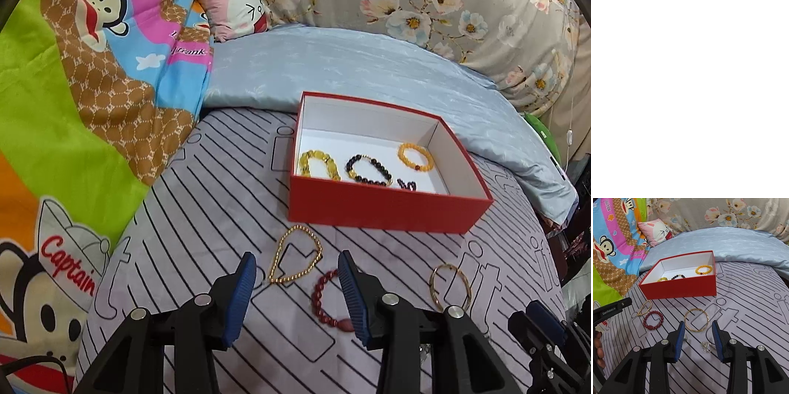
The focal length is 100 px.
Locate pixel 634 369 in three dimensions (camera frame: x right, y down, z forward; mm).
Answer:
(-41, 50, 43)

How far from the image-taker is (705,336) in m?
0.181

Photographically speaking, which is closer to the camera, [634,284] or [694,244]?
[634,284]

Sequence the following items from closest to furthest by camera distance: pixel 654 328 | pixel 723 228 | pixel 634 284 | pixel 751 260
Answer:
pixel 654 328 < pixel 751 260 < pixel 634 284 < pixel 723 228

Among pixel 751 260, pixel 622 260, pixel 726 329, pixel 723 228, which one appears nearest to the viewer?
pixel 726 329

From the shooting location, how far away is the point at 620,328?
0.791 feet

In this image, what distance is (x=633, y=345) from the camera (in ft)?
0.634

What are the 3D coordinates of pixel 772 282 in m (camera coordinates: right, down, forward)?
(0.266, -0.048, 0.232)

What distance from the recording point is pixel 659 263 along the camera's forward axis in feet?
1.256

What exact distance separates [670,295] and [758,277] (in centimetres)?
29.7

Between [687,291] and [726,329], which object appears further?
[687,291]

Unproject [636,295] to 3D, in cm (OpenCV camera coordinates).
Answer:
(-22.2, -0.5, 34.4)

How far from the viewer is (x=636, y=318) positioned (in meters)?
0.259

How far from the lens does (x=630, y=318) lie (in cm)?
26.3

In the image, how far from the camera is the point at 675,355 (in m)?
0.065

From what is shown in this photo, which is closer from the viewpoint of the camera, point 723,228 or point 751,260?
point 751,260

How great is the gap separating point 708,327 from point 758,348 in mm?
139

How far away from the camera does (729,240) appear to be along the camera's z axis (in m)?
0.522

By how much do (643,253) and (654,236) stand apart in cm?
36.8

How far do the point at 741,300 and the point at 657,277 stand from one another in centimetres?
31.7

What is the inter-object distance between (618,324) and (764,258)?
24.94 inches

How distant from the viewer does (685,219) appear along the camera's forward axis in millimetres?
844

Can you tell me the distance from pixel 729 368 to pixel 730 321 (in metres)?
0.102
